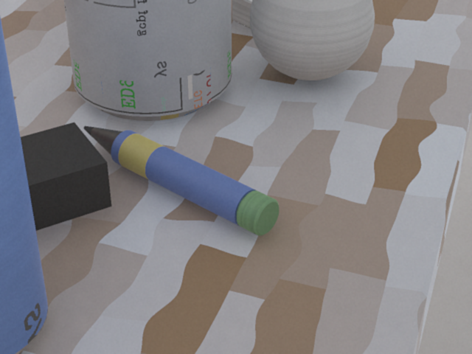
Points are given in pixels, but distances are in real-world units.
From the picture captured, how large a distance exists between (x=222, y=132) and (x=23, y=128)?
3.68 inches

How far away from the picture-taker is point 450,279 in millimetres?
1362

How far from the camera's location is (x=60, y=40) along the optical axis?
50.8cm

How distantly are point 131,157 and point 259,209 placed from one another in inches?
2.66

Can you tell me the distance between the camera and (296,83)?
1.528 ft

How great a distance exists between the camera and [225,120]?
0.437 metres

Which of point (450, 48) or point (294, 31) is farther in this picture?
point (450, 48)

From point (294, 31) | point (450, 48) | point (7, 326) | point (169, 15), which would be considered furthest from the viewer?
point (450, 48)

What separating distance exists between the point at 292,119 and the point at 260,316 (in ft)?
0.446

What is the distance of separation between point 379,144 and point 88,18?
5.60 inches

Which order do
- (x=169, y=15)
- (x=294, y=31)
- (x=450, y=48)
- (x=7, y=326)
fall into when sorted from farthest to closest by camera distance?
(x=450, y=48) → (x=294, y=31) → (x=169, y=15) → (x=7, y=326)

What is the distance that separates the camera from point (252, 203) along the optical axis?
0.357 meters

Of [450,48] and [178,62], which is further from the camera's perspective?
[450,48]

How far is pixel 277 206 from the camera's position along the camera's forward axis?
36.3 centimetres

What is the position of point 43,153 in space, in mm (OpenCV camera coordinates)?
(-78, -9, 374)

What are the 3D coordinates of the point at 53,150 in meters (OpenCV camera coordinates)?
(-0.074, -0.011, 0.376)

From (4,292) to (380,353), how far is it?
0.411 feet

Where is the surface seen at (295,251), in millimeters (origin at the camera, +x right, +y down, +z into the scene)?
(23, 29, 356)

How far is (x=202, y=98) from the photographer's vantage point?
0.434 meters

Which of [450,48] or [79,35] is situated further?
[450,48]

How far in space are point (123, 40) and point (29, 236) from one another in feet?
0.452

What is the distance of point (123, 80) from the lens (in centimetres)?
41.9

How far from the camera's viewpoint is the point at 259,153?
0.413m
